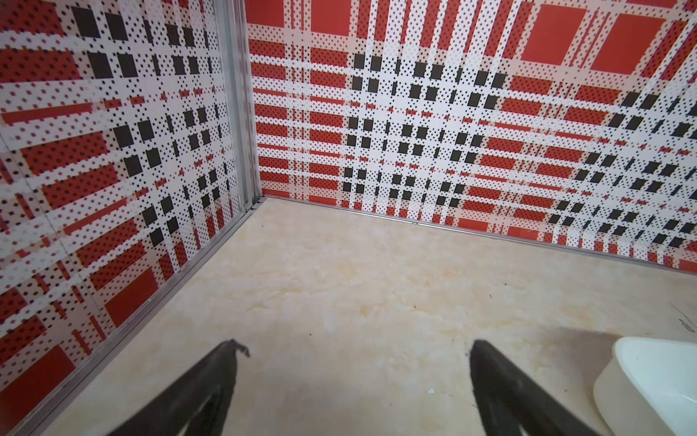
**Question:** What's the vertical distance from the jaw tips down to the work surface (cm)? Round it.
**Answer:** approximately 17cm

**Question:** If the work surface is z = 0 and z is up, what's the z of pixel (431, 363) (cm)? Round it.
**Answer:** approximately 0cm

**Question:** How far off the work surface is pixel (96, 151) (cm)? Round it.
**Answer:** approximately 16cm

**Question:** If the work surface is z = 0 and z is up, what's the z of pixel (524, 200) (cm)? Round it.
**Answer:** approximately 6cm

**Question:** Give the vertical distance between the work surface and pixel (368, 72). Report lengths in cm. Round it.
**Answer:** approximately 26cm

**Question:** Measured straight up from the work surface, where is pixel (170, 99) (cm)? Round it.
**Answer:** approximately 20cm

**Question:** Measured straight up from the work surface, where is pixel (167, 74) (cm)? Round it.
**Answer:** approximately 23cm

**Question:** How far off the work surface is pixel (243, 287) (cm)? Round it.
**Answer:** approximately 0cm

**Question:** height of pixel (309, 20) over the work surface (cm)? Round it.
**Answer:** approximately 32cm

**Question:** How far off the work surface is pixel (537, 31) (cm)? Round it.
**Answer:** approximately 34cm

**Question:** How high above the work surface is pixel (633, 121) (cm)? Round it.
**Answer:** approximately 23cm

